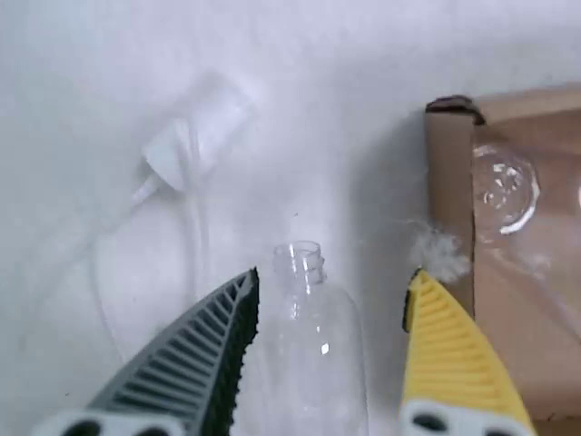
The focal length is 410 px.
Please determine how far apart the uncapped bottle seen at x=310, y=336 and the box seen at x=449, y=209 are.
Around 83 millimeters.
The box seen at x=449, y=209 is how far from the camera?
I'd estimate 148 millimeters.
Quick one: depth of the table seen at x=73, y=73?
The camera is 160 millimeters from the table seen at x=73, y=73.
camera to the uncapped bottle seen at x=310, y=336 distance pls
It's about 184 millimeters away.
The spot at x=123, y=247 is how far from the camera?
Around 176 millimeters.
